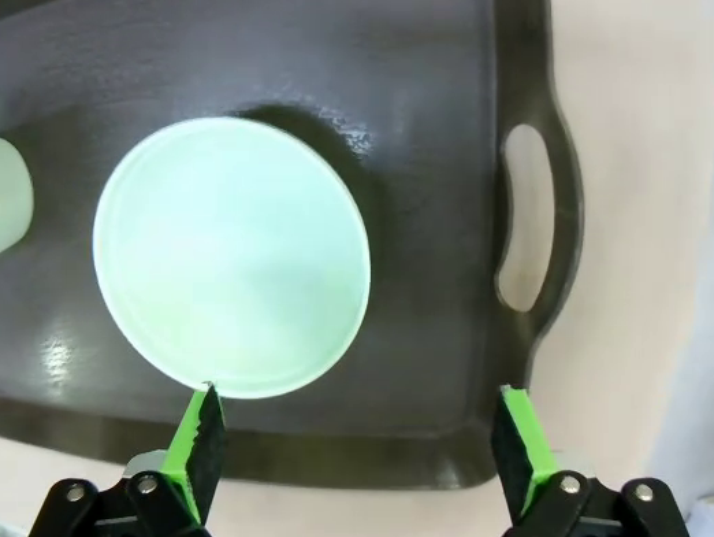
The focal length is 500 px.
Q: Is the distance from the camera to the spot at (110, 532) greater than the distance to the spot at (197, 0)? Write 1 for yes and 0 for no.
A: 0
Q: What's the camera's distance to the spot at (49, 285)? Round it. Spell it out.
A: twenty-six centimetres
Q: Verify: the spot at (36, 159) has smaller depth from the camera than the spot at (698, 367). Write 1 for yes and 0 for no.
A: 1
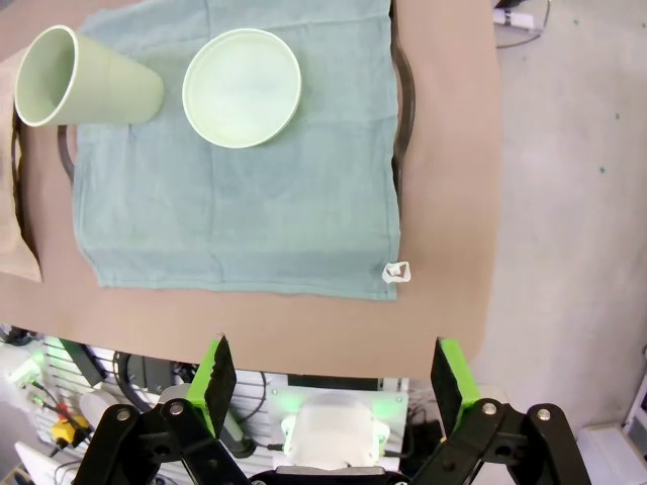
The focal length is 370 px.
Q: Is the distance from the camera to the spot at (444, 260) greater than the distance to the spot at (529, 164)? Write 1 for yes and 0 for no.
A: 0
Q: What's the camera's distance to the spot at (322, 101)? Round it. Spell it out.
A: thirty-five centimetres
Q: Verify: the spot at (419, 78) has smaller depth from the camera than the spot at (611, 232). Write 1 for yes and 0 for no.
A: 1
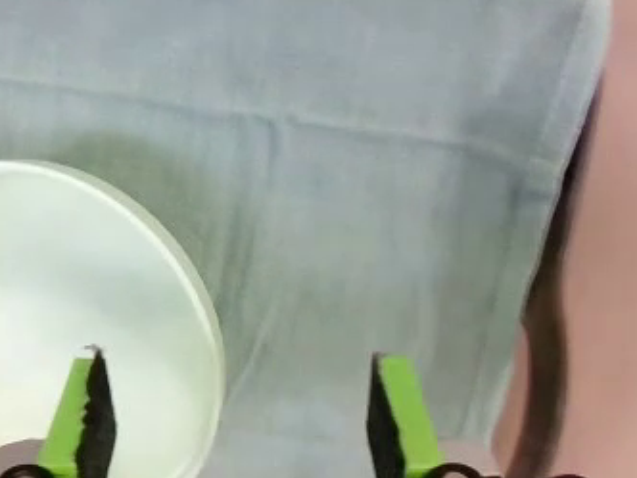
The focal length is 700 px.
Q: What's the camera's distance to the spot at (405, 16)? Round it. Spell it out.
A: nineteen centimetres
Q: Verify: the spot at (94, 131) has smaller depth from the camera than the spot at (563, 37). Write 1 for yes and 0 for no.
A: 0
